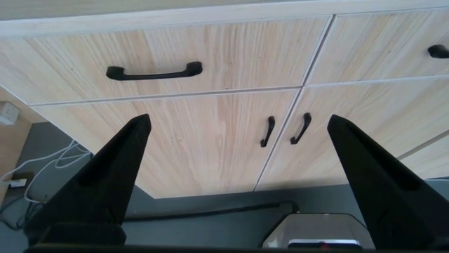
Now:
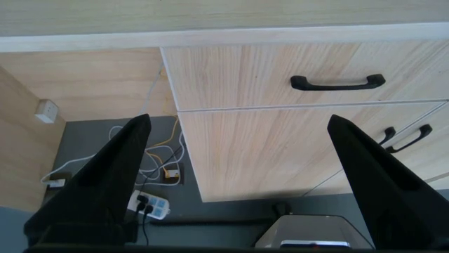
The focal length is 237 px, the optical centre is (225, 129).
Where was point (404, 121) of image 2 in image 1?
[278, 110]
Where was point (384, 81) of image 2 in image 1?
[201, 68]
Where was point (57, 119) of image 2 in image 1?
[20, 121]
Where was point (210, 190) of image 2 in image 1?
[149, 186]
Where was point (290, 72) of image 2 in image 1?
[100, 62]
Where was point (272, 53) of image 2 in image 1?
[60, 44]
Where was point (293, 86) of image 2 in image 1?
[110, 77]
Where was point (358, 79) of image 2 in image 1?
[177, 67]
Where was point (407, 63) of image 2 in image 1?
[213, 50]
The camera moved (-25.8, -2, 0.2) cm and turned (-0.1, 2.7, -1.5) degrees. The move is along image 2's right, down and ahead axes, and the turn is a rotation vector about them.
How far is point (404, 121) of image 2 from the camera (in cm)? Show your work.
Match in image 1: (278, 110)
Lens distortion: small
With the camera's turn undone = (278, 110) rotated by (0.1, -2.7, 1.5) degrees = (267, 111)
Shift in x = 267 - 404 = -137 px
Pixels from centre = 267 - 225 = 42 px
Depth = (focal length × move right - pixels from centre × move ahead) / shift = (237 × (-25.8) - 42 × 0.2) / (-137) = (-6114.6 - 8.4) / (-137) = -6123 / (-137) = 44.7 cm
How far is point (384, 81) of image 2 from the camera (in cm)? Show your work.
Match in image 1: (201, 68)
Lens distortion: small
With the camera's turn undone = (201, 68) rotated by (0.1, -2.7, 1.5) degrees = (191, 66)
Shift in x = 191 - 384 = -193 px
Pixels from centre = 191 - 225 = -34 px
Depth = (focal length × move right - pixels from centre × move ahead) / shift = (237 × (-25.8) - (-34) × 0.2) / (-193) = (-6114.6 - (-6.8)) / (-193) = -6107.8 / (-193) = 31.6 cm
